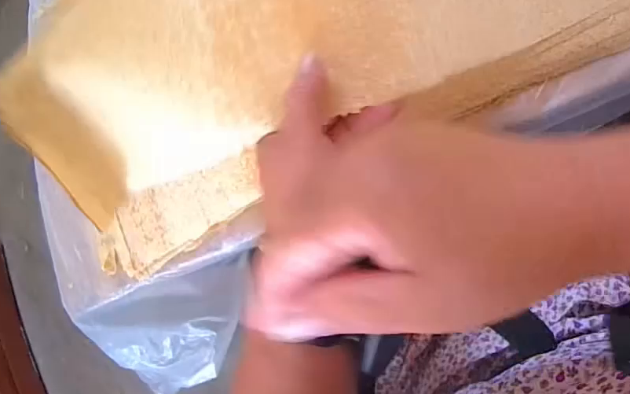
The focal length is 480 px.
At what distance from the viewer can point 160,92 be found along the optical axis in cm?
34.3

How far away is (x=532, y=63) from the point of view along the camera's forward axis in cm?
35.0

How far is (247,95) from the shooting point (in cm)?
33.6

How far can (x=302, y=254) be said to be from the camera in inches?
6.95

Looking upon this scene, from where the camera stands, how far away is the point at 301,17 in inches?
13.99

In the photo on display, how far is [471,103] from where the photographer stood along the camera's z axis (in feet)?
1.220

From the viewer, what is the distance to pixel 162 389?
0.885m

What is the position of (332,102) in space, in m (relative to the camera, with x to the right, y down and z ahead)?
(0.012, -0.067, 0.343)

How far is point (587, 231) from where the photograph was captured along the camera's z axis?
0.143m

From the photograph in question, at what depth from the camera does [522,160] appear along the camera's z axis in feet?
0.525
